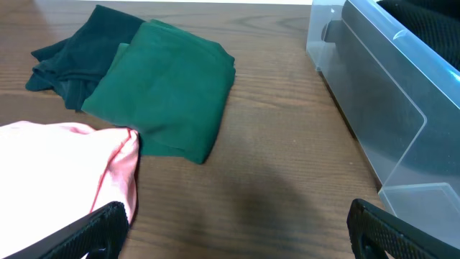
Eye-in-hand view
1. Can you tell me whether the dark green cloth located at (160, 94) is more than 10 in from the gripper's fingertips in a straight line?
No
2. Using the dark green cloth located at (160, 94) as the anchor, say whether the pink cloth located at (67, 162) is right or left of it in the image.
Left
